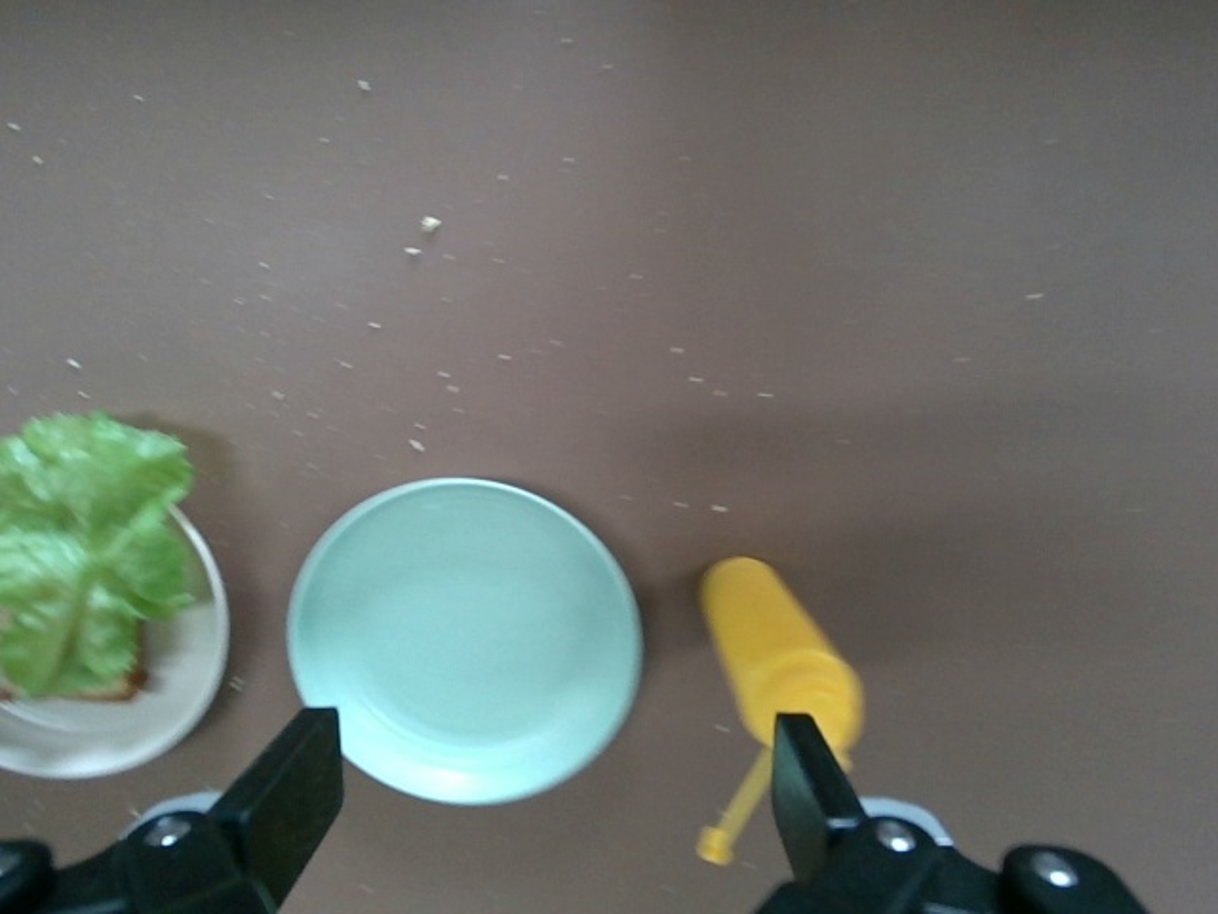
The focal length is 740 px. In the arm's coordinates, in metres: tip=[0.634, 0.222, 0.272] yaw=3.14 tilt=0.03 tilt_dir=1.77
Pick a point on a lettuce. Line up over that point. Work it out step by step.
Lettuce: pixel (75, 545)
Spot straight below the gripper: (587, 494)
Gap right in the image ≈ -0.268 m
Gap up in the image ≈ -0.012 m
Image right, in the arm's axes = (cos(yaw), sin(yaw)) = (cos(3.14), sin(3.14)) = (-1.000, 0.002)
Image up, in the arm's axes = (-sin(yaw), cos(yaw)) = (-0.002, -1.000)
Move = gap right × image right + gap up × image up = -0.268 × (-1.000, 0.002) + (-0.012) × (-0.002, -1.000) = (0.268, 0.011) m
New position = tip + move = (0.634, 0.222) + (0.268, 0.011) = (0.902, 0.233) m
Distance to move = √(0.268² + 0.011²) = 0.268 m
Lined up already (within 0.02 m)? 0.268 ≥ 0.02, so no
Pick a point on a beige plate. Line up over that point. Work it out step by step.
Beige plate: pixel (172, 707)
Spot straight below the gripper: (587, 494)
Gap right in the image ≈ -0.247 m
Gap up in the image ≈ -0.120 m
Image right, in the arm's axes = (cos(yaw), sin(yaw)) = (cos(3.14), sin(3.14)) = (-1.000, 0.002)
Image up, in the arm's axes = (-sin(yaw), cos(yaw)) = (-0.002, -1.000)
Move = gap right × image right + gap up × image up = -0.247 × (-1.000, 0.002) + (-0.120) × (-0.002, -1.000) = (0.247, 0.120) m
New position = tip + move = (0.634, 0.222) + (0.247, 0.120) = (0.881, 0.342) m
Distance to move = √(0.247² + 0.120²) = 0.275 m
Lined up already (within 0.02 m)? 0.275 ≥ 0.02, so no
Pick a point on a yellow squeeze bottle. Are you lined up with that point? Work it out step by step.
Yellow squeeze bottle: pixel (779, 659)
Spot straight below the gripper: (587, 494)
Gap right in the image ≈ 0.082 m
Gap up in the image ≈ -0.047 m
Image right, in the arm's axes = (cos(yaw), sin(yaw)) = (cos(3.14), sin(3.14)) = (-1.000, 0.002)
Image up, in the arm's axes = (-sin(yaw), cos(yaw)) = (-0.002, -1.000)
Move = gap right × image right + gap up × image up = 0.082 × (-1.000, 0.002) + (-0.047) × (-0.002, -1.000) = (-0.082, 0.047) m
New position = tip + move = (0.634, 0.222) + (-0.082, 0.047) = (0.552, 0.269) m
Distance to move = √((-0.082)² + 0.047²) = 0.095 m
Lined up (within 0.02 m)? 0.095 ≥ 0.02, so no
